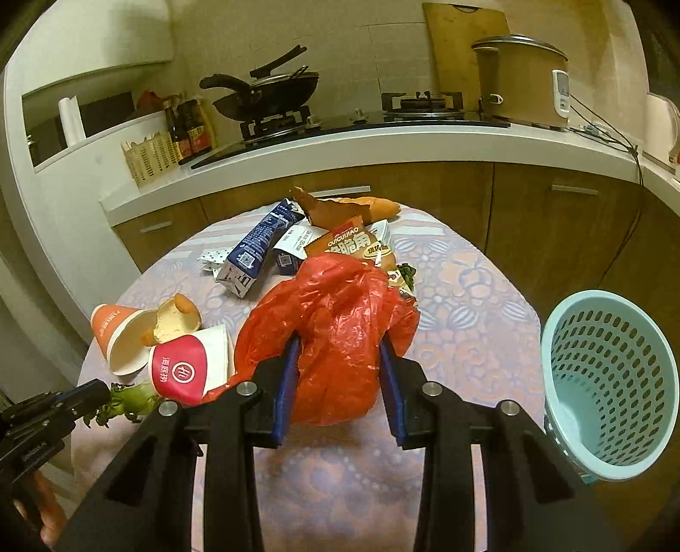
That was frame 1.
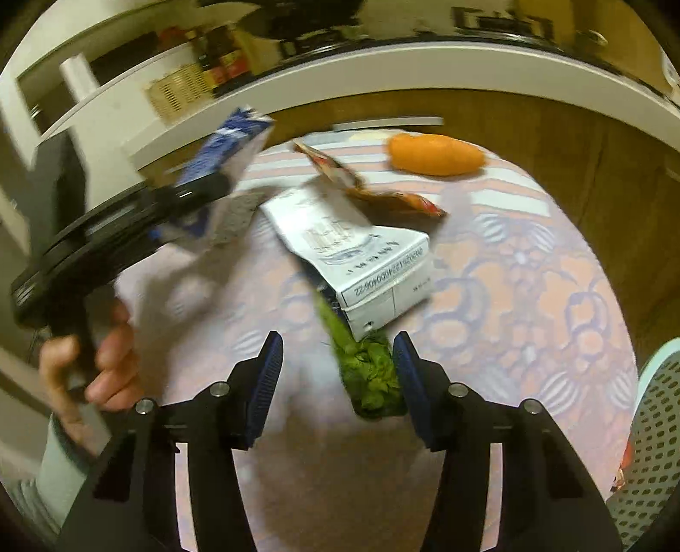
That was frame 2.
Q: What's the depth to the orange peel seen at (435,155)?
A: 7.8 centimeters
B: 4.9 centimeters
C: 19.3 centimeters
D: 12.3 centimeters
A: C: 19.3 centimeters
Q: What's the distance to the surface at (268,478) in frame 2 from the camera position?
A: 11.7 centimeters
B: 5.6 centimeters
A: A: 11.7 centimeters
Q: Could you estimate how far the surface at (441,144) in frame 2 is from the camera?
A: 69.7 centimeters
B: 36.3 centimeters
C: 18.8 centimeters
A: C: 18.8 centimeters
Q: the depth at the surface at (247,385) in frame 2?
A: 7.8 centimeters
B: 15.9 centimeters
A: A: 7.8 centimeters
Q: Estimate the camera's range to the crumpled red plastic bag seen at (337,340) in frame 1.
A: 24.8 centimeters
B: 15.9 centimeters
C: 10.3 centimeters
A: C: 10.3 centimeters
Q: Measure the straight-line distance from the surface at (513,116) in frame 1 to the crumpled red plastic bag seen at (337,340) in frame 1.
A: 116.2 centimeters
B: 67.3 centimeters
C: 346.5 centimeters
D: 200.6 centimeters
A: B: 67.3 centimeters
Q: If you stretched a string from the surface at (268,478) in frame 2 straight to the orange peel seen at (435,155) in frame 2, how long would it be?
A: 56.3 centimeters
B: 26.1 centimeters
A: B: 26.1 centimeters
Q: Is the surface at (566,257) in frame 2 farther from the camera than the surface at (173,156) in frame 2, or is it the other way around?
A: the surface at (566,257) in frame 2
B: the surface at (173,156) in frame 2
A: B: the surface at (173,156) in frame 2
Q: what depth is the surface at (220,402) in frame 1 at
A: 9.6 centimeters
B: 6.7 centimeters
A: B: 6.7 centimeters
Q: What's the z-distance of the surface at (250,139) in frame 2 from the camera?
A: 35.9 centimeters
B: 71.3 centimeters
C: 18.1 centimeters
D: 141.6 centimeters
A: C: 18.1 centimeters
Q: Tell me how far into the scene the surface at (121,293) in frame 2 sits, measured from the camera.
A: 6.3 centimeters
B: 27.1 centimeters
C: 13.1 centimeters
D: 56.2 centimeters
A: B: 27.1 centimeters
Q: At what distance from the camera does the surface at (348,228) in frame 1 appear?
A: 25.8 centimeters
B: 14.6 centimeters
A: A: 25.8 centimeters
